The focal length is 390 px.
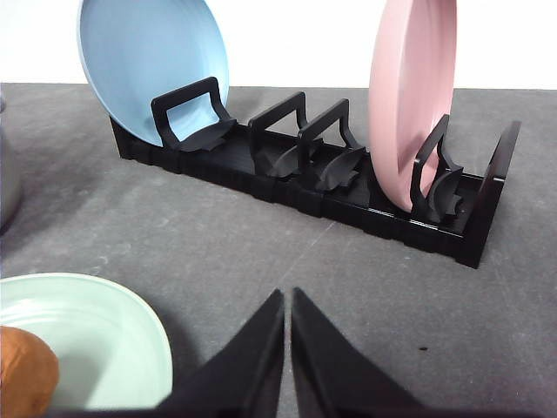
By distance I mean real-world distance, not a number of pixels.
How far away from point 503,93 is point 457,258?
1.549 ft

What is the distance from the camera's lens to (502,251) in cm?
32.3

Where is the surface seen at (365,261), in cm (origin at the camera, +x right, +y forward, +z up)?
(6.4, 31.5, -4.3)

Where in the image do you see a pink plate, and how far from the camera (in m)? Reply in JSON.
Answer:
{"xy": [409, 95], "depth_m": 0.362}

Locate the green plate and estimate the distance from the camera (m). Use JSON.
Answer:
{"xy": [104, 335], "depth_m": 0.249}

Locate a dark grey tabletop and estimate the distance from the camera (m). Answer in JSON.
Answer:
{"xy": [262, 235], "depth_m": 0.344}

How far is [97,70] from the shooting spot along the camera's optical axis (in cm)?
38.5

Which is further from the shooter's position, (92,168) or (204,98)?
(204,98)

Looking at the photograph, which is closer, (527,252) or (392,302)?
(392,302)

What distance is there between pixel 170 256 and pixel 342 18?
50.4cm

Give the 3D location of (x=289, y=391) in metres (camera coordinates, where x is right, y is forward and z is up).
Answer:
(0.002, 0.225, -0.104)

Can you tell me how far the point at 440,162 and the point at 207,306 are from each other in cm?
26.3

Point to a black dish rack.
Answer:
[349, 197]

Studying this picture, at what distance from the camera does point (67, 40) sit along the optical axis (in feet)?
2.31

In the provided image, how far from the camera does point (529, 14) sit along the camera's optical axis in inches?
23.86

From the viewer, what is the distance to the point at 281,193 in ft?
1.24

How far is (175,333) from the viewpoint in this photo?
259 mm

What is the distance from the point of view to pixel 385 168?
27.8 centimetres

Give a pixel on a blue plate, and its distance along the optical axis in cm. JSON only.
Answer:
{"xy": [147, 57], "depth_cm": 44.9}

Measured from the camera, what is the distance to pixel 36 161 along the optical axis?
1.536ft

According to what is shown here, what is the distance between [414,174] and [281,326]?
23.8 centimetres

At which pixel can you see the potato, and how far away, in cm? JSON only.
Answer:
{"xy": [23, 374], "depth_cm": 18.4}

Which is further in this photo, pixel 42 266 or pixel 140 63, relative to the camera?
pixel 140 63
